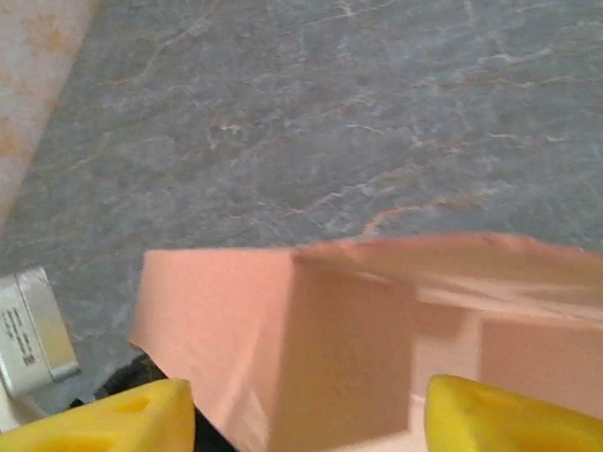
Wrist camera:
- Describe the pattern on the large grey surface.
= marble-like, with pale veins
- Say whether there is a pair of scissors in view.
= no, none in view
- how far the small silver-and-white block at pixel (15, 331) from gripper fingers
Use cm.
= 12.3
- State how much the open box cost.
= can't tell from the photo
